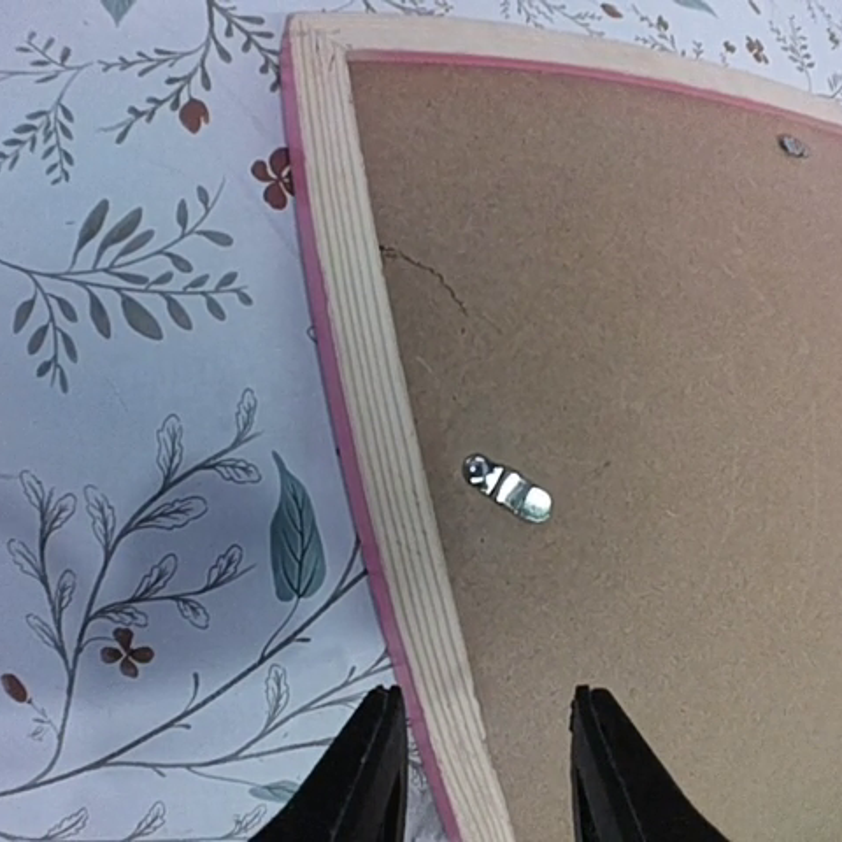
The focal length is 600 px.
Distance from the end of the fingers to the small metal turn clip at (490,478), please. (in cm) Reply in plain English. The straight-line distance between the gripper tips and the small metal turn clip at (490,478) is 6.1 cm.
